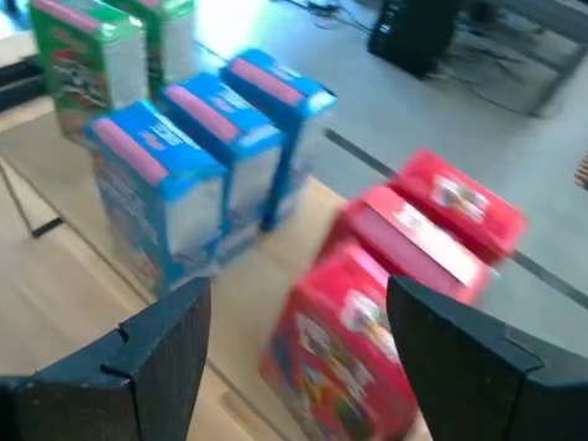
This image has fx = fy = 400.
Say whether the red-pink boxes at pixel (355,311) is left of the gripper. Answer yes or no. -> no
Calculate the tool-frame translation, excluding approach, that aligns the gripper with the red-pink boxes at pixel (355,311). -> 2.6cm to the right; 3.7cm down
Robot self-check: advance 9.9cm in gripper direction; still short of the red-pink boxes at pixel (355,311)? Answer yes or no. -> no
